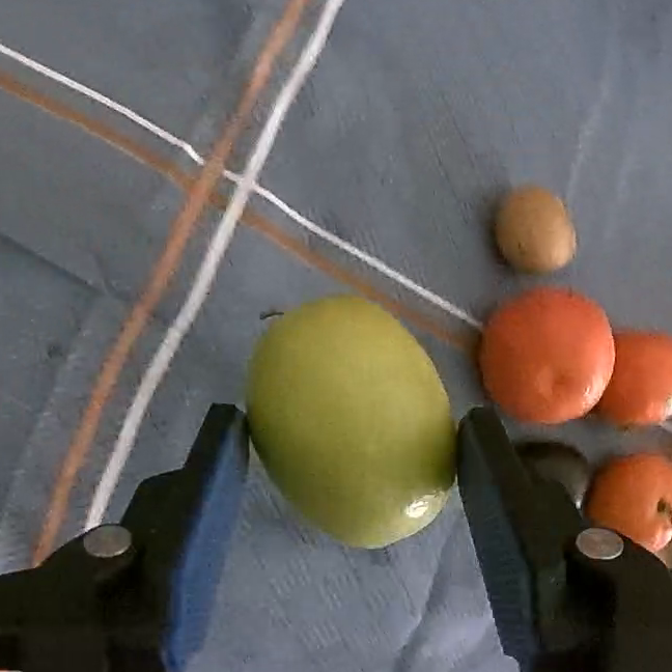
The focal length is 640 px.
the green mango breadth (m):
0.038
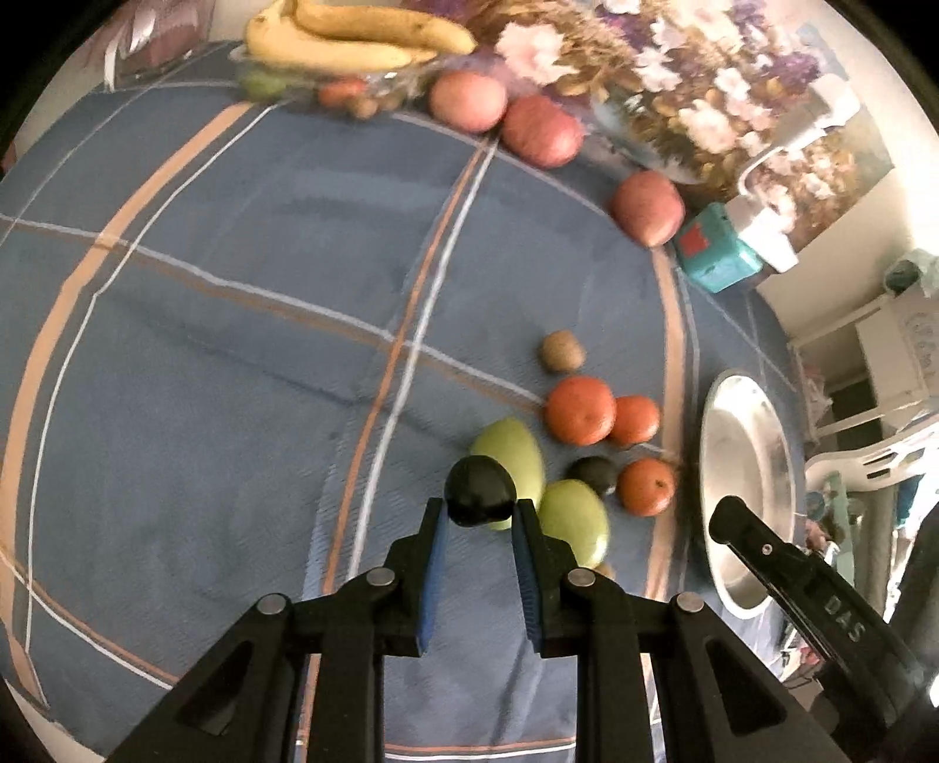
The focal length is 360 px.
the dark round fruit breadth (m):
0.025
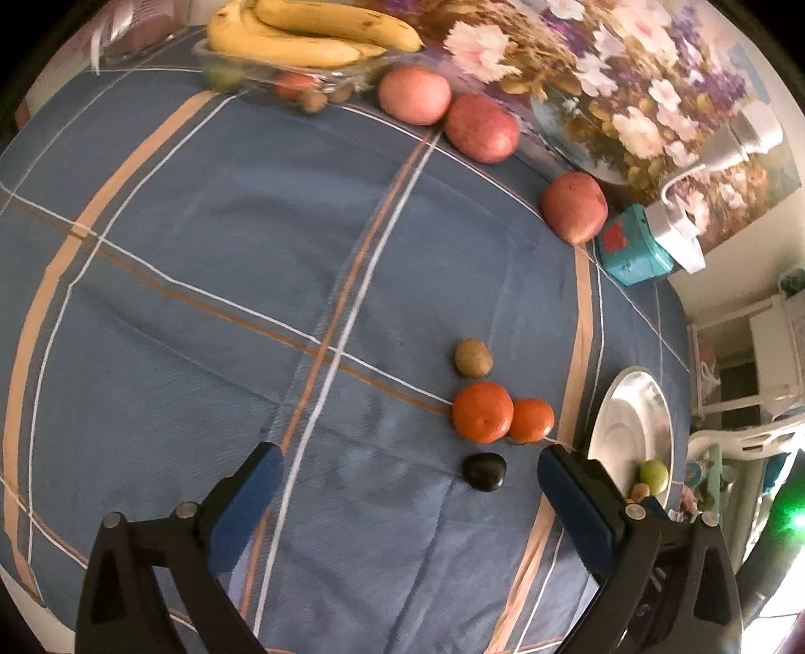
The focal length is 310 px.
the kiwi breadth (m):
0.026
